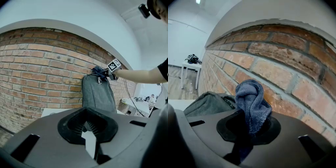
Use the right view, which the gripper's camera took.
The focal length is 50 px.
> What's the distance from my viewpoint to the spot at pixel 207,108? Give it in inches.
4.8 in
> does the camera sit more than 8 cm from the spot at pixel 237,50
Yes
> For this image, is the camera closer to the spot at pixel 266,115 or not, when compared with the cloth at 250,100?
Yes
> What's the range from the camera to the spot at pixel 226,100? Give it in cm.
12.8 cm
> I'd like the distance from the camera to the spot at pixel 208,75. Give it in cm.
39.1 cm
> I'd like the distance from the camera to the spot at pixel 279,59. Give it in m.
0.111 m
